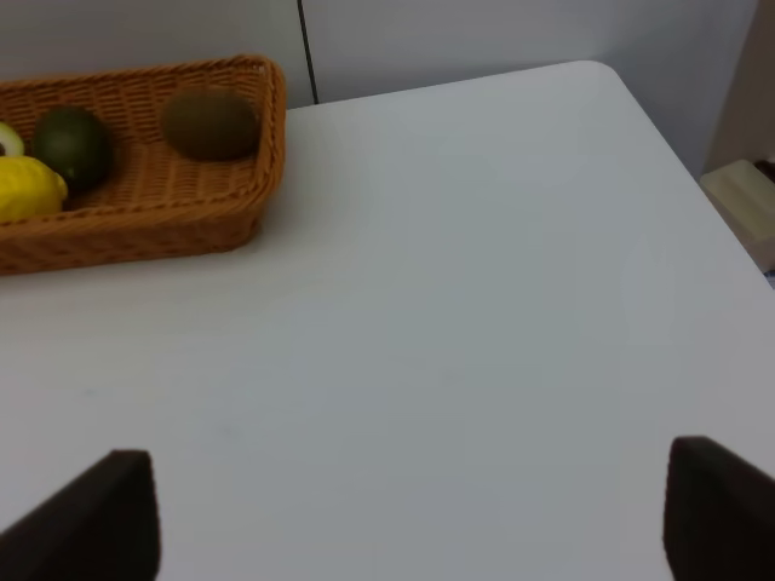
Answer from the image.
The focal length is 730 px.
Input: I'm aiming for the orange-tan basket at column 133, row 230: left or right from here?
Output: left
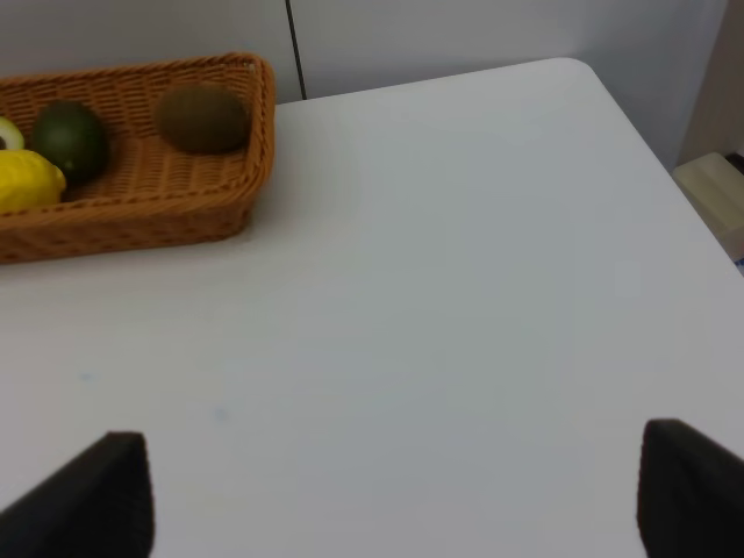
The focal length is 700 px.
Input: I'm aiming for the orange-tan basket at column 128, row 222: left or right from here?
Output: left
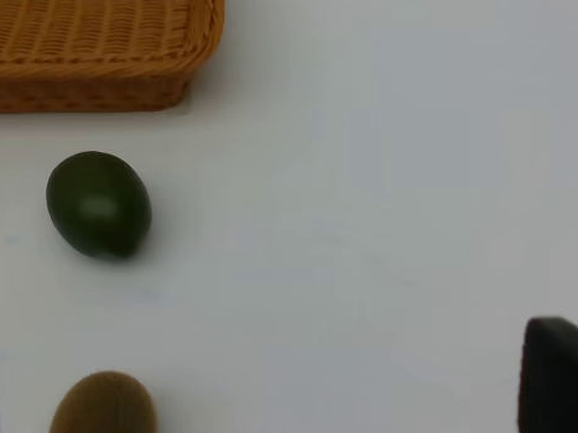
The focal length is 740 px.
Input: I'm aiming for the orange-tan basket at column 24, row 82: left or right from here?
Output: left
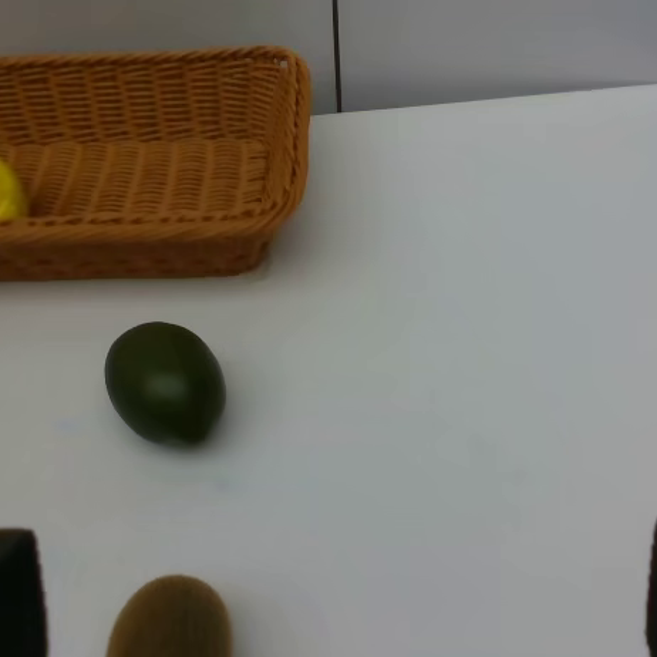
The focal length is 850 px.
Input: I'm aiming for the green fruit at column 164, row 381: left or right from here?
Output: left
